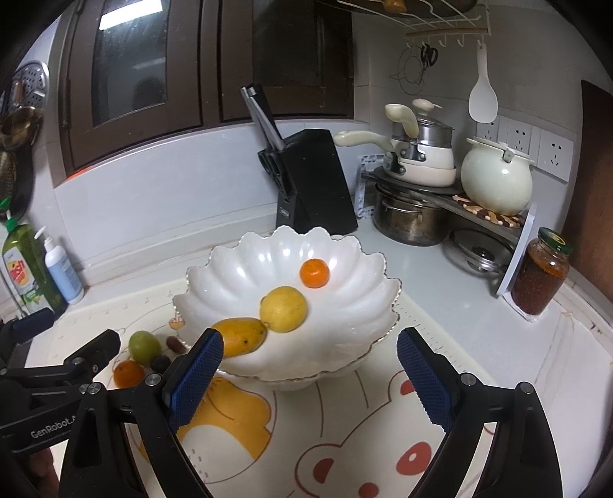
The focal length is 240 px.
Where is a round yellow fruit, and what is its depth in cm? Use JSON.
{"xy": [284, 308], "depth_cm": 27.2}
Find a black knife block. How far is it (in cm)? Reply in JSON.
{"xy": [316, 197], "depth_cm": 43.8}
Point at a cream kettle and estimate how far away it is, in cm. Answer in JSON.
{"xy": [494, 175], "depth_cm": 29.7}
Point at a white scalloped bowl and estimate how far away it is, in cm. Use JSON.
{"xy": [352, 313], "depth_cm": 31.8}
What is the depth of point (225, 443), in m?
0.179
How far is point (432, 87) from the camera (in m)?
0.404
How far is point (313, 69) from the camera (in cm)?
45.9
